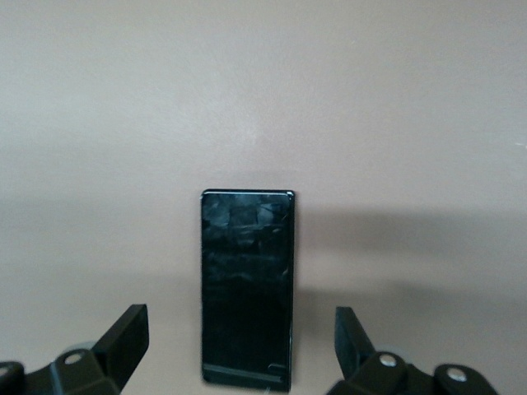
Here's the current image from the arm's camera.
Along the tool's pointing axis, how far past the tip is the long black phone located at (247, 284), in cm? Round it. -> Roughly 8 cm ahead of the tips.
